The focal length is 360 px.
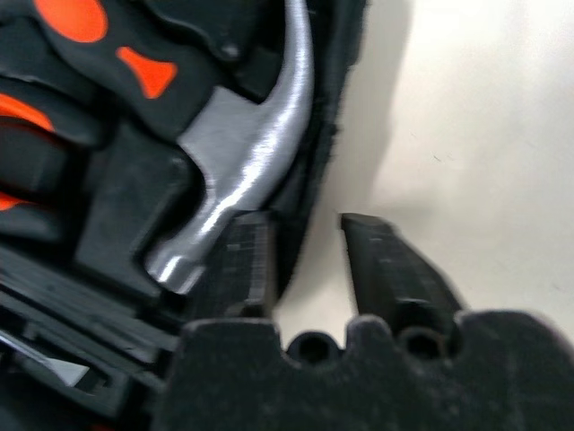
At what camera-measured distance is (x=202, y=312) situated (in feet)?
0.217

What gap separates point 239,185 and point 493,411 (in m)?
0.081

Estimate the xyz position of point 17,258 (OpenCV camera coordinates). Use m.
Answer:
(-0.091, 0.016, 0.121)

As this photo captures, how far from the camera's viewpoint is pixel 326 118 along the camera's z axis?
10.9cm

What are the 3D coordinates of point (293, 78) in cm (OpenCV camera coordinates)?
(0.4, -4.0, 10.5)

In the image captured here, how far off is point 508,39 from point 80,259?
6.72 inches

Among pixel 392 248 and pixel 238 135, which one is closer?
pixel 392 248

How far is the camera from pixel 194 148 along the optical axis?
0.364 feet

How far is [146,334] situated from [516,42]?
16.4 centimetres

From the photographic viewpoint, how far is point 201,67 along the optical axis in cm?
11.0

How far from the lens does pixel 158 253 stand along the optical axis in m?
0.115

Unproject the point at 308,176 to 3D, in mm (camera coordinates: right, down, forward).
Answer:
(8, -11, 110)

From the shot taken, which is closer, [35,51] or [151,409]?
[35,51]

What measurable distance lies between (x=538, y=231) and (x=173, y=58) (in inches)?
5.51

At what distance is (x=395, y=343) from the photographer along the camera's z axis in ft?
0.199

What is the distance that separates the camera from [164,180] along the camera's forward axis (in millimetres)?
114

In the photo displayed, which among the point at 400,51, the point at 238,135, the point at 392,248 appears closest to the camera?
the point at 392,248

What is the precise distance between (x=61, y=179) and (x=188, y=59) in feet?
0.205

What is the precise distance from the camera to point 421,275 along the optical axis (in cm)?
7.5

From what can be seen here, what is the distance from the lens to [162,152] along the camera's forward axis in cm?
11.4

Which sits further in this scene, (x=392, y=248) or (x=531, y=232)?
(x=531, y=232)

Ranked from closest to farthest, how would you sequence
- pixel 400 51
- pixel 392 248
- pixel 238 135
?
pixel 392 248
pixel 238 135
pixel 400 51
